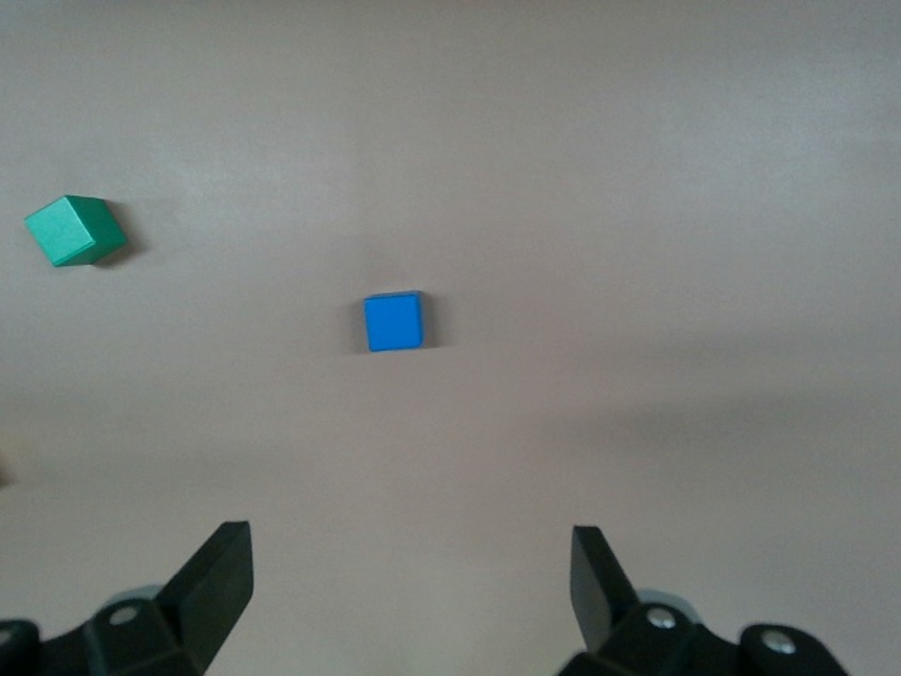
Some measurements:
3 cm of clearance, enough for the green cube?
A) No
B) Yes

A) No

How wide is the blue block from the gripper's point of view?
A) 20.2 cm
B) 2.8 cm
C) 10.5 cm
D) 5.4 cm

D) 5.4 cm

